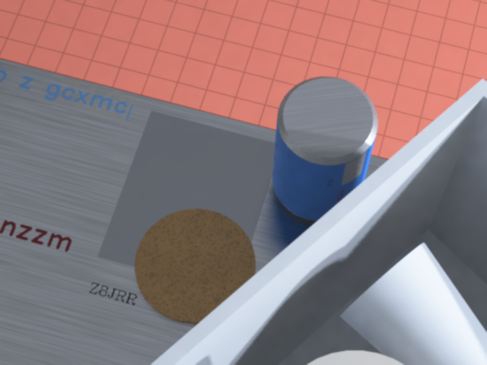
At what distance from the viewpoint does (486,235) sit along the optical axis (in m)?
0.832

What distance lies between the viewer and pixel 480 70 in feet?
6.698

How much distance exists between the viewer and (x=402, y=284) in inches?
27.32

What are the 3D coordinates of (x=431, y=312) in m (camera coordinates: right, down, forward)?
(0.115, 0.079, 0.693)

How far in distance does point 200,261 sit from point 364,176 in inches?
5.69

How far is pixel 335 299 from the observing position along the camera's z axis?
0.837 metres

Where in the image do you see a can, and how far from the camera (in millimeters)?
(322, 144), 817 millimeters

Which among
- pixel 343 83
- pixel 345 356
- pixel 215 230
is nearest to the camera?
pixel 345 356

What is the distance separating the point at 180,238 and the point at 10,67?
21.8 cm

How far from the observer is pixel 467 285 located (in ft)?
2.908

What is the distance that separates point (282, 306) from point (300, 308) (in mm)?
46

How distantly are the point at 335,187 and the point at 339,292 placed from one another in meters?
0.080

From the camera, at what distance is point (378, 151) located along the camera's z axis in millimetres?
1969

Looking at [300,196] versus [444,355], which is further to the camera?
[300,196]

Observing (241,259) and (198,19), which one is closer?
(241,259)

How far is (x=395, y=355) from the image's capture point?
70.6 centimetres

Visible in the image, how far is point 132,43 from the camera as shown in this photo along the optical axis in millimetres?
2056

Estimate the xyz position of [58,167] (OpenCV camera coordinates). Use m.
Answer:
(-0.151, -0.012, 0.929)
